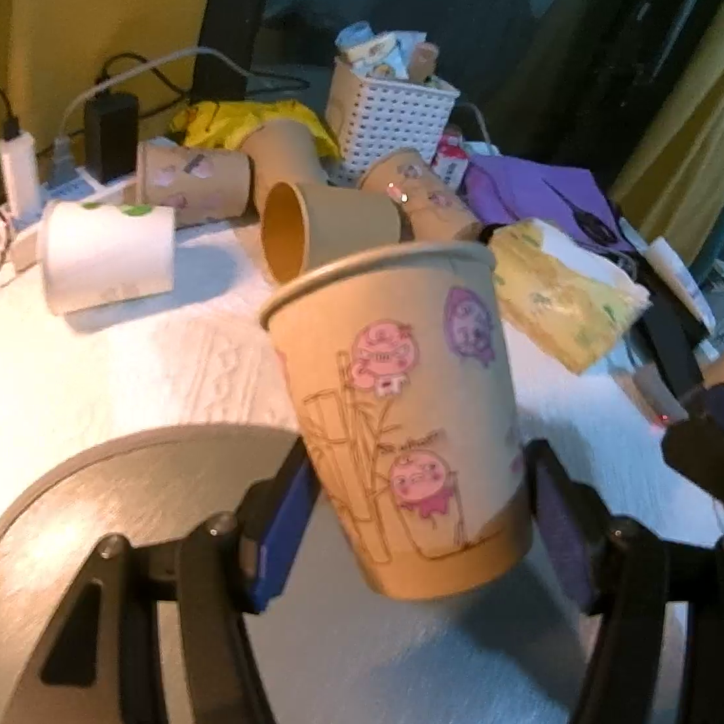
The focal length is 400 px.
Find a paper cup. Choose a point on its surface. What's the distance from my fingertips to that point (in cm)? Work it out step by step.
Where the fingertips would meet: at (418, 451), depth ≈ 13.1 cm
Paper cup: at (390, 344), depth ≈ 8.8 cm
Forward = object depth - fingertip depth = 8.8 - 13.1 = -4.3 cm
Right of the fingertips ≈ -0.6 cm
Down from the fingertips ≈ -3.5 cm
Total distance = √(forward² + right² + down²) = √((-4.3)² + (-0.6)² + (-3.5)²) = 5.6 cm
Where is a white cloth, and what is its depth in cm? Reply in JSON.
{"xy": [95, 376], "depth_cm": 17.0}
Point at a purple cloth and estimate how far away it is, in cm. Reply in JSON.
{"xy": [507, 190], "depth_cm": 39.2}
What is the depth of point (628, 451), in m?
0.260
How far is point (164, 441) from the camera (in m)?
0.164
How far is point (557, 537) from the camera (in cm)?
8.3
